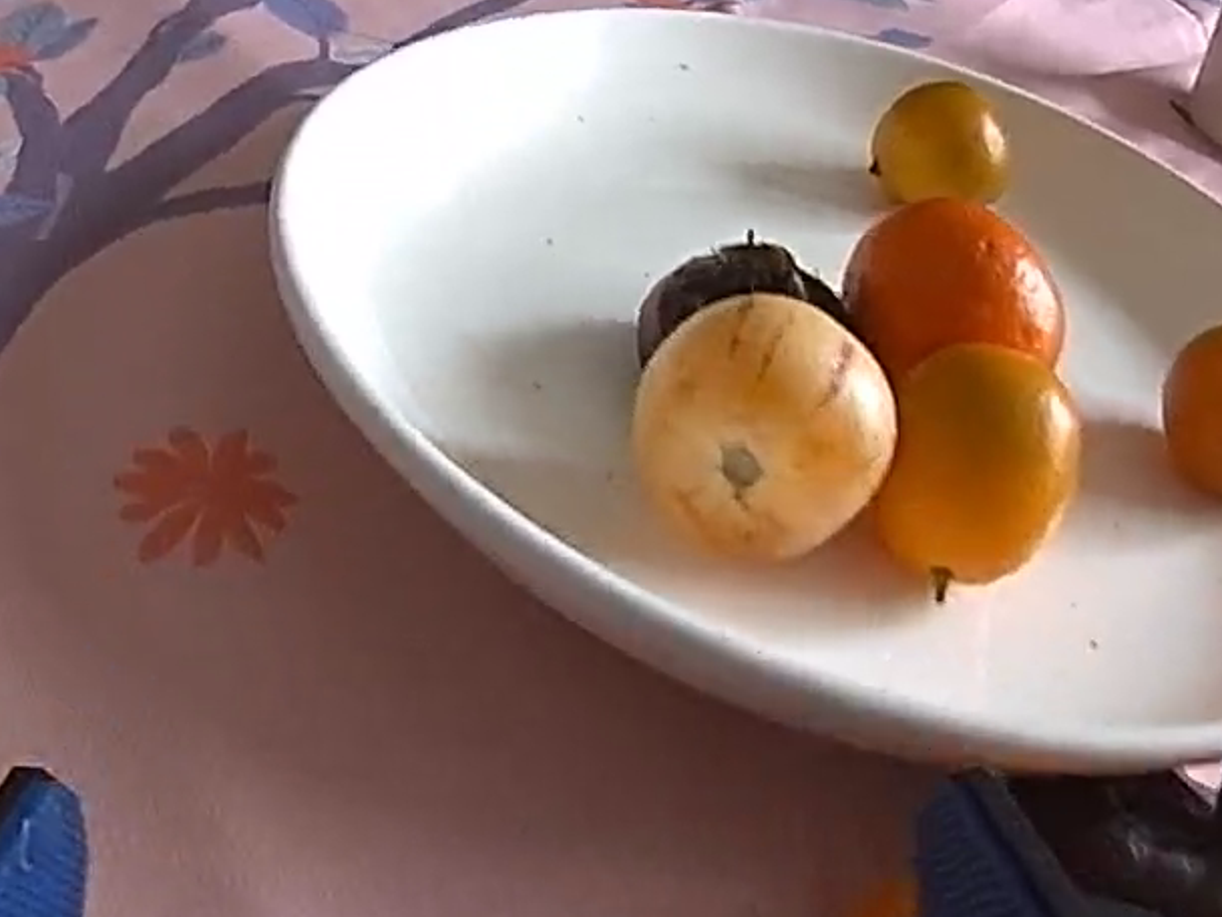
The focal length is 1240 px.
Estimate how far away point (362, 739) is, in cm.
18.3
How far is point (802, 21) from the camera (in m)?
0.424
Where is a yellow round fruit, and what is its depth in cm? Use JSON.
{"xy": [941, 143], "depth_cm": 29.7}
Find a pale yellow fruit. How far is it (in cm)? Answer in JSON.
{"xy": [764, 417], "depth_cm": 18.2}
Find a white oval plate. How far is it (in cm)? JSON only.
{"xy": [485, 208], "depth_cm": 27.6}
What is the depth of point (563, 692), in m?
0.193
